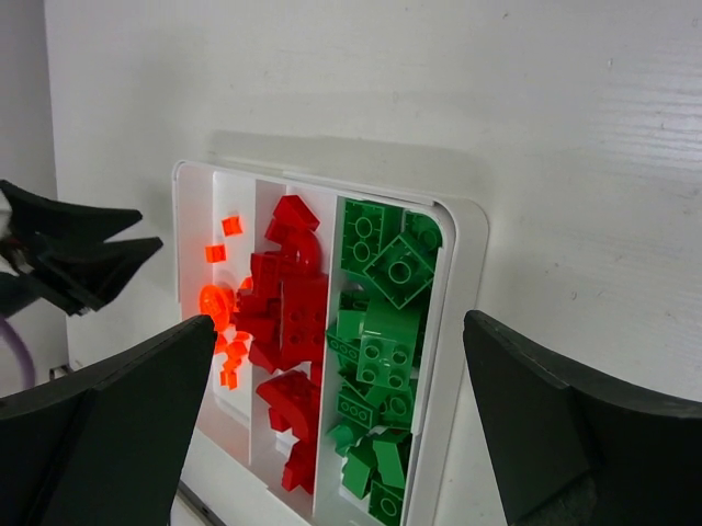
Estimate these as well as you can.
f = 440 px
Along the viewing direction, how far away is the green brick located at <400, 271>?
~10.1 in
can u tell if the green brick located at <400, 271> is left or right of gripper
right
